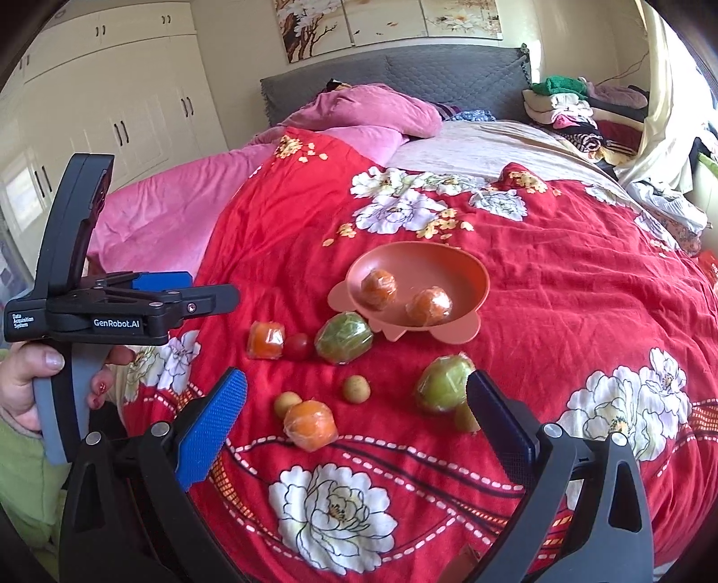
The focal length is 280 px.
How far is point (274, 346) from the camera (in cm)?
26.3
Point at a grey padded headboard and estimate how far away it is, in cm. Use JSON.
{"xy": [465, 76], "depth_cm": 137.1}
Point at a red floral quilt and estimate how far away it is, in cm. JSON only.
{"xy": [400, 478], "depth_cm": 16.4}
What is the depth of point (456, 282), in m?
0.295
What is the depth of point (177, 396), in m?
0.247
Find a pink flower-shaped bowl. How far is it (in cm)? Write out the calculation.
Pixel: (420, 266)
Edges: (333, 288), (487, 295)
Span in the image = √((487 - 333)² + (295 - 288)²) = 154 px
Physical span ≈ 16.5 cm
Depth = focal length × physical span / span in the image = 280 × 16.5 / 154 = 30.0 cm
